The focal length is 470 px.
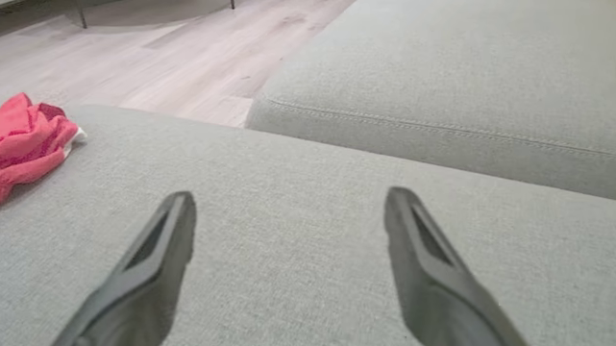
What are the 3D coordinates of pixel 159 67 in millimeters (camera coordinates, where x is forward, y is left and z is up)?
(1711, 550, 388)

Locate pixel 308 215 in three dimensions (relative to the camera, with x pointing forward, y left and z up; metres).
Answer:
(0.361, 0.000, -0.033)

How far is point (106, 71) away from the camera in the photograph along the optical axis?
1697 mm

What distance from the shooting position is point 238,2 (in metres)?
2.48

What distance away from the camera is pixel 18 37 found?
2.10 metres

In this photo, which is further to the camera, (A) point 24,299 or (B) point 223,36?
(B) point 223,36

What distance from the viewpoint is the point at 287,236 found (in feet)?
1.12

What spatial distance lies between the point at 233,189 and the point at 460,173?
201 mm

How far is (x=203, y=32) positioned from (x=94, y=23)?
0.61 metres

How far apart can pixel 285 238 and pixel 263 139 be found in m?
0.18

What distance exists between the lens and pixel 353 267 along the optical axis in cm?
31.3

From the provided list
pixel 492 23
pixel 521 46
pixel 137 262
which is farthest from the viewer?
pixel 492 23

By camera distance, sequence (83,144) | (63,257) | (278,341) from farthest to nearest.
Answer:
1. (83,144)
2. (63,257)
3. (278,341)

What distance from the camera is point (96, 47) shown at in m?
1.93

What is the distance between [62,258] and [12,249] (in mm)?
47

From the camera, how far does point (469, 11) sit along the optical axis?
0.85 metres

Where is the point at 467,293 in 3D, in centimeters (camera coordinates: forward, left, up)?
(7.8, -2.6, -2.0)

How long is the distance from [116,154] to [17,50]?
1903 mm

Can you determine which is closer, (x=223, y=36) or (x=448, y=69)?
(x=448, y=69)

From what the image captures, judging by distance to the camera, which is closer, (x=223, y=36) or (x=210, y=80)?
(x=210, y=80)

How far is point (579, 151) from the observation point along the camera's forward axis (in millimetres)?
533

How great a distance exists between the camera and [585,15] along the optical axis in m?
0.84

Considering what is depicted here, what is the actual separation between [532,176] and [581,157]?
0.05 meters
